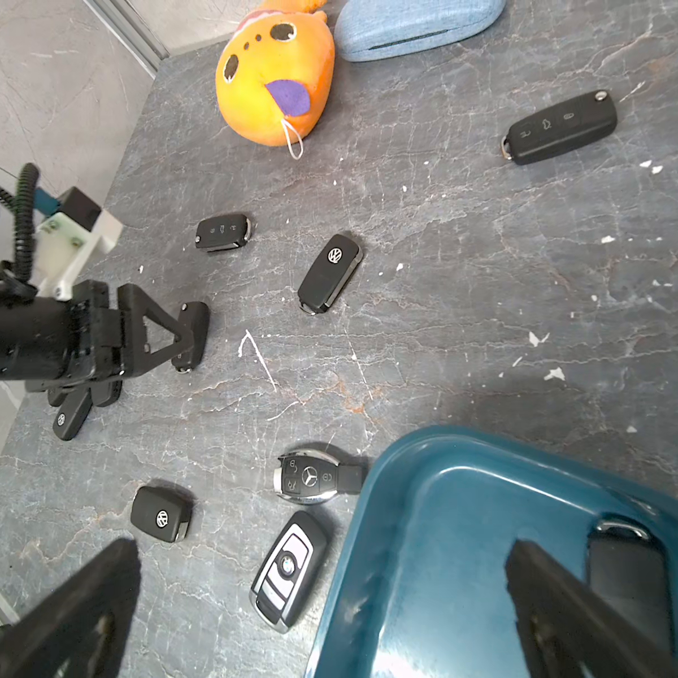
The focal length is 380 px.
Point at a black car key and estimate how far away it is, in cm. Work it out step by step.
Position in the image: (572, 123)
Opposite edges: (550, 106), (567, 151)
Apparent size = √((567 − 550)² + (151 − 106)²) = 48 px
True size ≈ 3.4 cm
Distance = focal length × true size ÷ apparent size = 380 × 3.4 ÷ 48 = 26.9 cm
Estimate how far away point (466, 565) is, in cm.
23.2
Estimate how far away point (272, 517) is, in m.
0.301
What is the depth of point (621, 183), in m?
0.252
